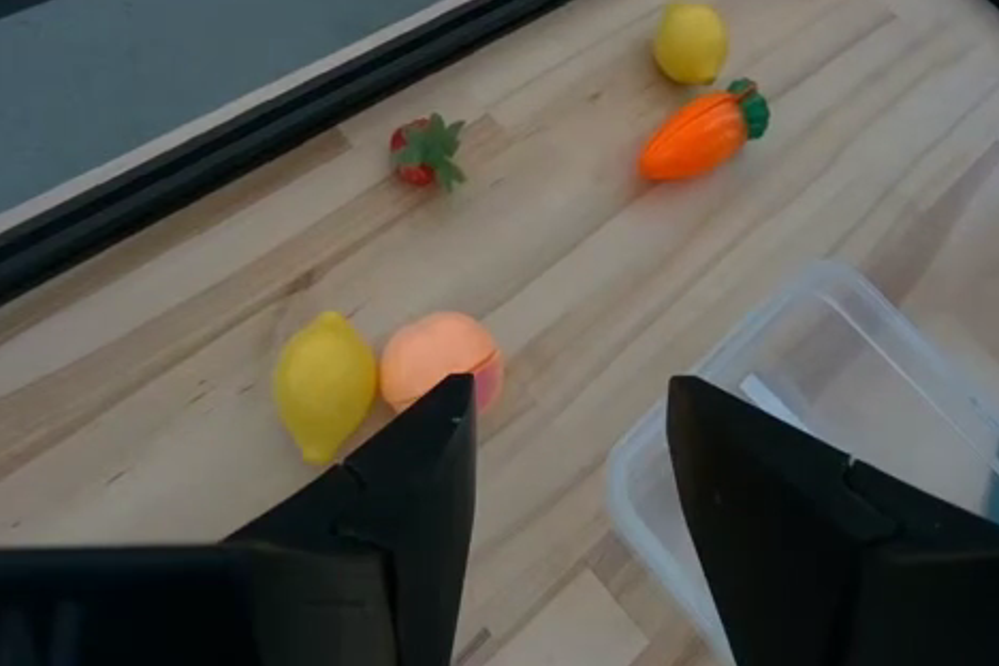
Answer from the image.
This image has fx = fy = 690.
If this photo were rotated 90 degrees counterclockwise, would the strawberry @ 427,148 be below or above the small yellow fruit @ 690,43?
Answer: Below.
If you walked around to the far side and faced the camera, would the orange carrot be on your right or left relative to the strawberry @ 427,148?
Answer: Left.
From the camera's view, can you rule out the yellow lemon being to the left of the orange carrot?
Answer: No.
Seen from the reverse side of a transparent slide of this photo, which side of the small yellow fruit @ 690,43 is the yellow lemon on: left or right?
Answer: Right.
If objects were handed over in order from the top of the image to the bottom, which of the orange carrot or the yellow lemon would be handed over first?
Answer: The orange carrot.
If this photo were converted to a disparity image with closer points shown lighter, which would be lighter, the yellow lemon or the small yellow fruit @ 690,43?
Answer: The yellow lemon.
